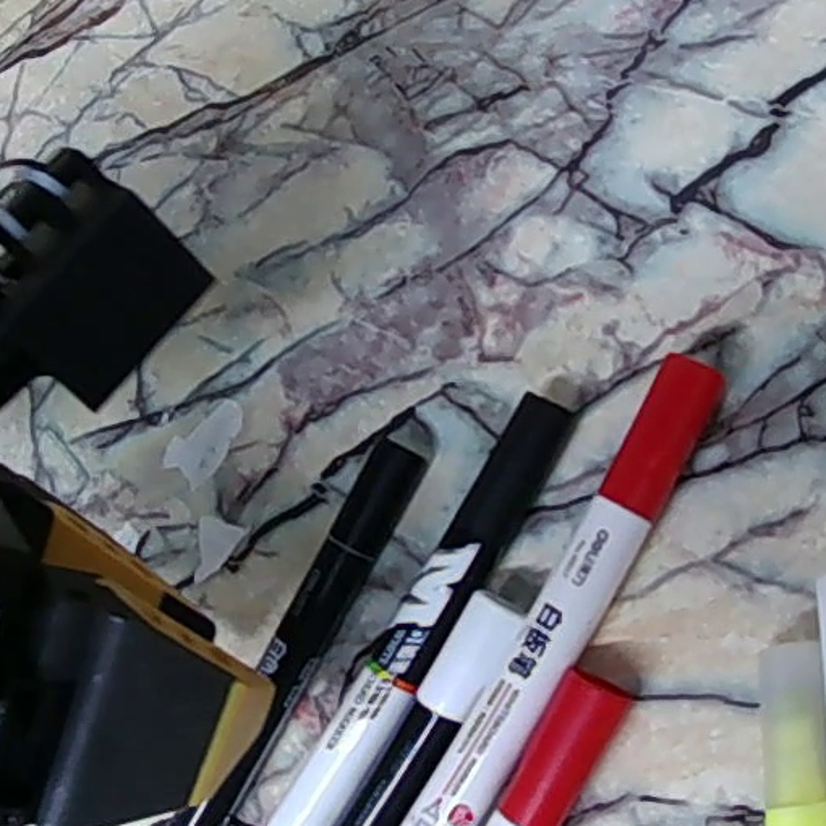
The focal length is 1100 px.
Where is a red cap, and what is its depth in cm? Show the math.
Position in the image: (689, 391)
Endpoints: (627, 510), (701, 362)
Apparent size = sqrt((701 - 627)**2 + (510 - 362)**2) = 165 px
Actual size ~ 3.8 cm
Depth = focal length * actual size / apparent size = 1100 * 3.8 / 165 = 25.3 cm
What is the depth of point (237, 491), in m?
0.341
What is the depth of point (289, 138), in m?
0.388
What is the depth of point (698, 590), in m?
0.239
